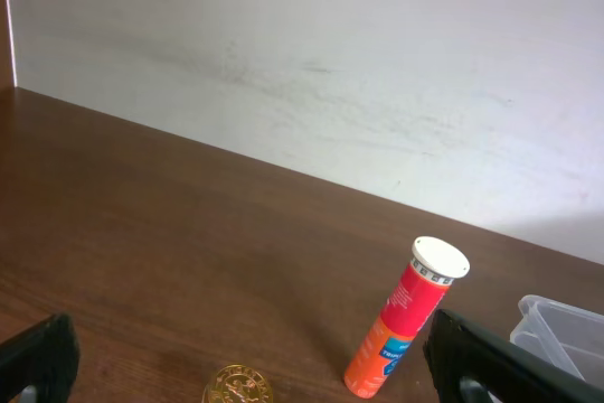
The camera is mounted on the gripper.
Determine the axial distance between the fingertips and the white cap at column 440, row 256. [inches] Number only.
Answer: 4.2
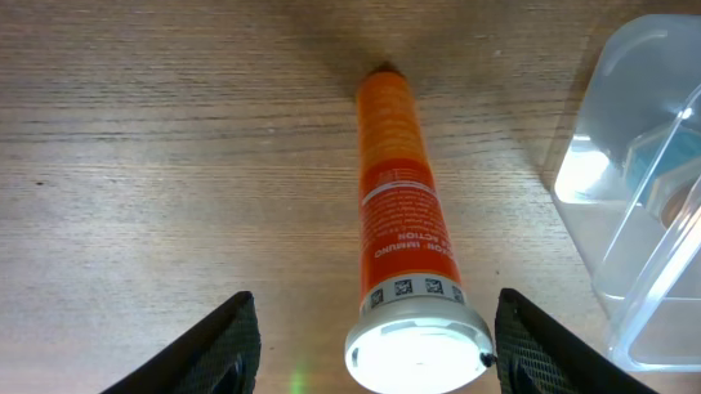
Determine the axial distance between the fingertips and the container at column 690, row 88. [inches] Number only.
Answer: 2.6
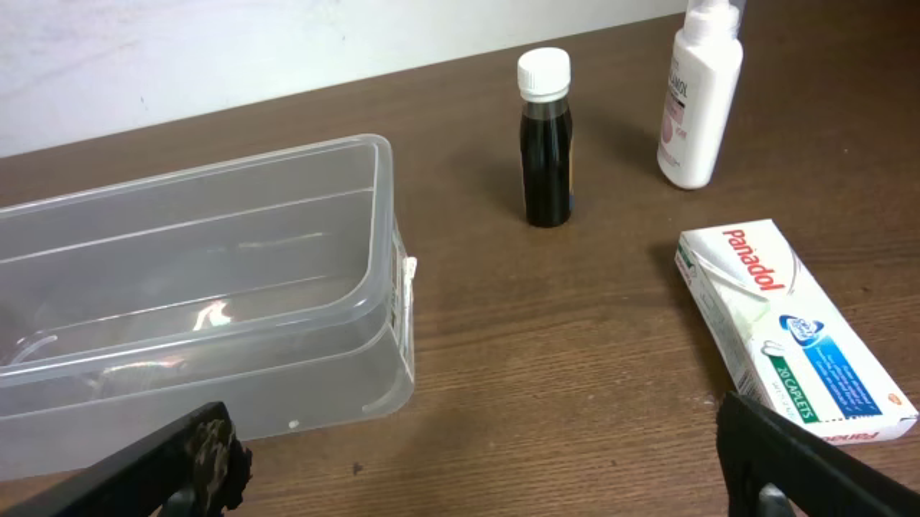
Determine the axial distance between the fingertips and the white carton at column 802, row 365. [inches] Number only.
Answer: 3.6
